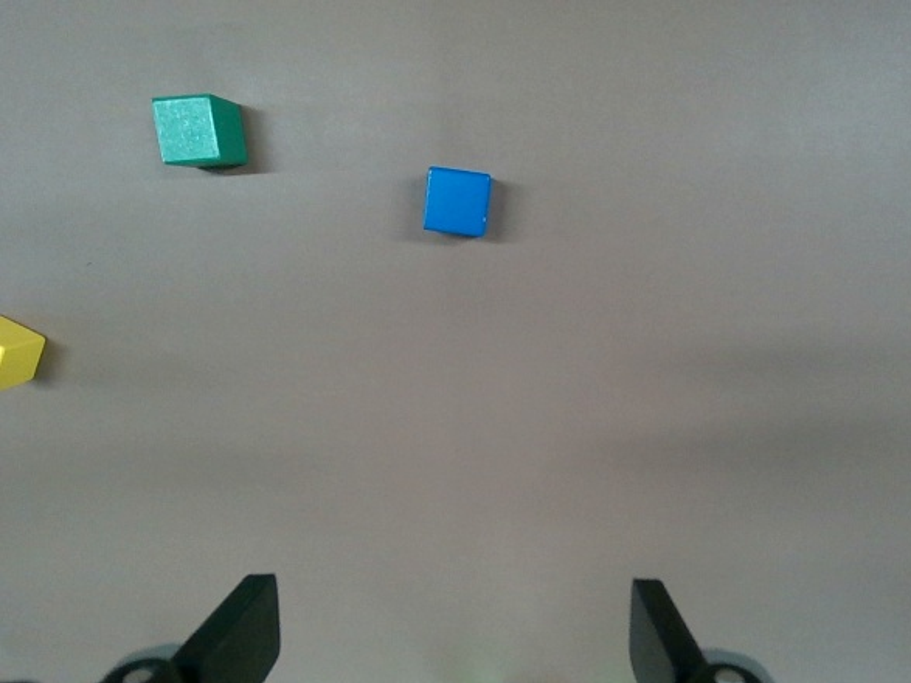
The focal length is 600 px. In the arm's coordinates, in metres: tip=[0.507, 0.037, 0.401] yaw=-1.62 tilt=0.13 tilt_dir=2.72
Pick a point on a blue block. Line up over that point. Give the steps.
Blue block: pixel (457, 194)
Where the gripper would land: (505, 335)
Gap right in the picture ≈ -0.037 m
Gap up in the picture ≈ 0.123 m
Picture right, in the arm's axes = (cos(yaw), sin(yaw)) = (cos(-1.62), sin(-1.62)) = (-0.049, -0.999)
Picture up, in the arm's axes = (-sin(yaw), cos(yaw)) = (0.999, -0.049)
Move = gap right · picture right + gap up · picture up = -0.037 · (-0.049, -0.999) + 0.123 · (0.999, -0.049) = (0.125, 0.031) m
Target = tip + move = (0.507, 0.037) + (0.125, 0.031) = (0.632, 0.068) m
Length of the move = √(0.125² + 0.031²) = 0.129 m
Lined up to begin with (within 0.02 m)? 0.129 ≥ 0.02, so no
